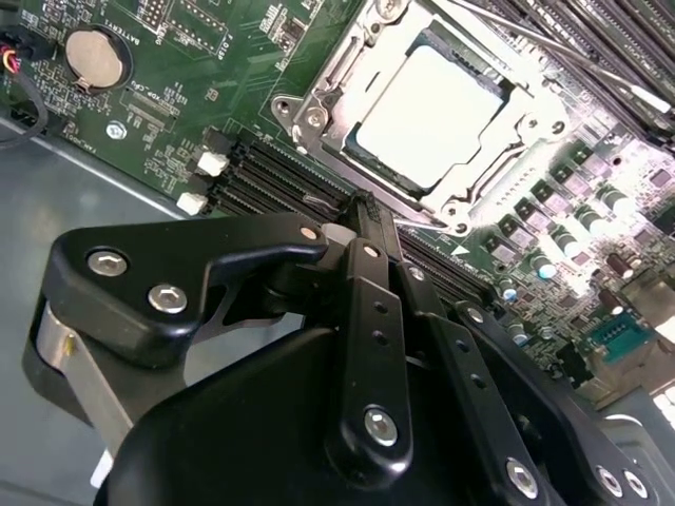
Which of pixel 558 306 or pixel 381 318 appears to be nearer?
pixel 381 318

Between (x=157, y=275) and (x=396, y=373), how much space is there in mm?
48

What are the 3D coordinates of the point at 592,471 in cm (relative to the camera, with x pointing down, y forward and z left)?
(4.3, 7.9, -4.9)

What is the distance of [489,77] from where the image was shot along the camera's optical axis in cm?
15.3

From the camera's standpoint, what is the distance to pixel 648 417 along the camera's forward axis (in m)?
0.194

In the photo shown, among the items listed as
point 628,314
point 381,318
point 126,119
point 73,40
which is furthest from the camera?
point 628,314

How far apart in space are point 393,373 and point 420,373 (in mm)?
17

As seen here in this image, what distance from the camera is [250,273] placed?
104mm

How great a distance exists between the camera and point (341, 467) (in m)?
0.062

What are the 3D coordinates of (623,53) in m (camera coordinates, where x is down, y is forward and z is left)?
(-0.071, 0.150, -0.105)

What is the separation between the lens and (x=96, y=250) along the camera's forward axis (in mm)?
76

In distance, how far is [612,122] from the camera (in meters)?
0.166

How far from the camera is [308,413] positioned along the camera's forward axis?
0.070 meters

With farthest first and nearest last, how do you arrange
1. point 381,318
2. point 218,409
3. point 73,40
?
point 73,40 → point 381,318 → point 218,409

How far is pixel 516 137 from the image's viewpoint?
0.167 meters

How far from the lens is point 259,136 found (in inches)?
6.78

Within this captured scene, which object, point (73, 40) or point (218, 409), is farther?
point (73, 40)

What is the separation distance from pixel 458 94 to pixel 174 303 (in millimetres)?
127

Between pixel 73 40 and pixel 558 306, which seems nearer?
pixel 73 40

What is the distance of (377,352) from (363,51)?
0.372 ft

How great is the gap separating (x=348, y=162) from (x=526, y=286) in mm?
112

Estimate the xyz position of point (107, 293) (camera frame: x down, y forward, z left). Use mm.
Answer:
(7, 69, 38)

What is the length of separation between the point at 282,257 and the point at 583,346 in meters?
0.203
